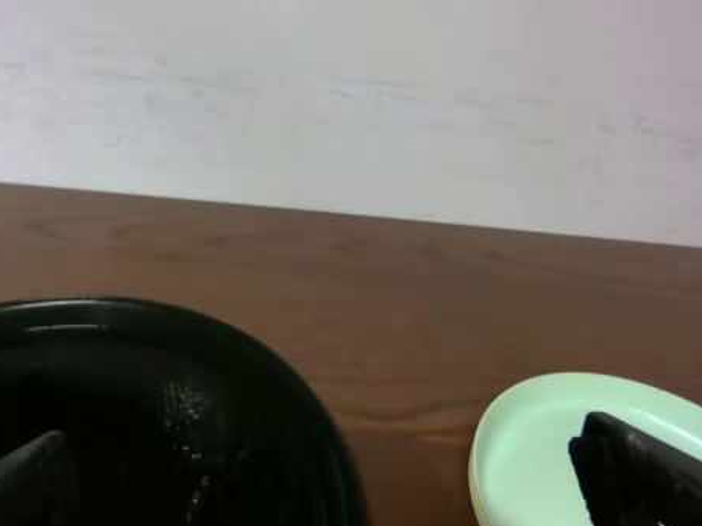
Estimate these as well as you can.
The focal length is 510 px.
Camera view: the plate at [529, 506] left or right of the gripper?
Right.

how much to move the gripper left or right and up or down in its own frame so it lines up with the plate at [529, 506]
12.5 cm to the right / 16.9 cm down.

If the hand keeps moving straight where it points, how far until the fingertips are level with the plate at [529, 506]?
13.9 cm.

